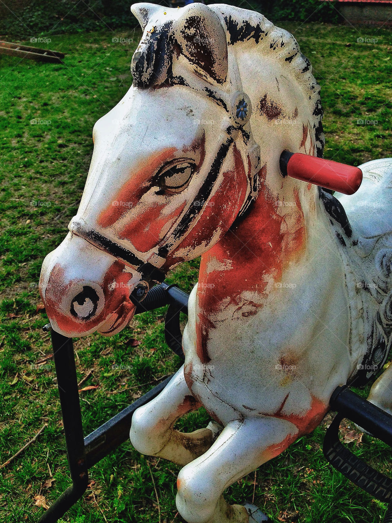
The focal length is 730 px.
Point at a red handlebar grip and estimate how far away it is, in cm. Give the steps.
Location: (325, 173)
Edges: (287, 162), (361, 182)
Span in pixels = √((361 - 287)² + (182 - 162)²) = 77 px
Actual span ≈ 9.0 cm
Distance = focal length · actual span / span in pixels = 730 · 9.0 / 77 = 85.3 cm
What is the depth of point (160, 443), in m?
1.206
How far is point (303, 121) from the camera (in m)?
0.940
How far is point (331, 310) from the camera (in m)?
1.030
